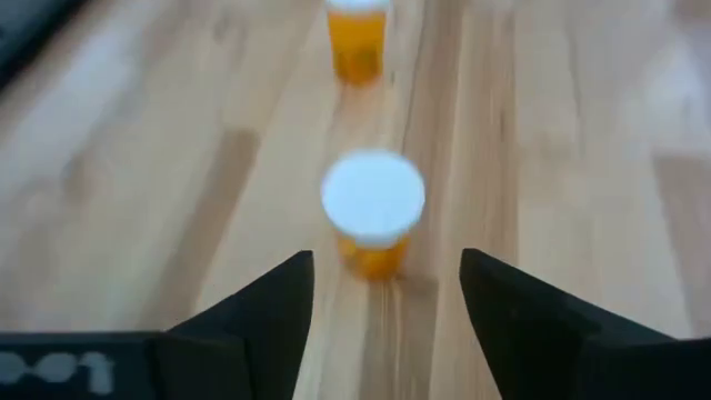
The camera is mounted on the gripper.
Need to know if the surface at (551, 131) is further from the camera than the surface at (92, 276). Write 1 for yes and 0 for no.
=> 1
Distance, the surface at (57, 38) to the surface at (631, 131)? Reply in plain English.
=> The distance from the surface at (57, 38) to the surface at (631, 131) is 47.9 cm.
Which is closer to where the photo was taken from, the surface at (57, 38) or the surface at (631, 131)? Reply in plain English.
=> For the surface at (57, 38) versus the surface at (631, 131), closer to the camera is the surface at (631, 131).
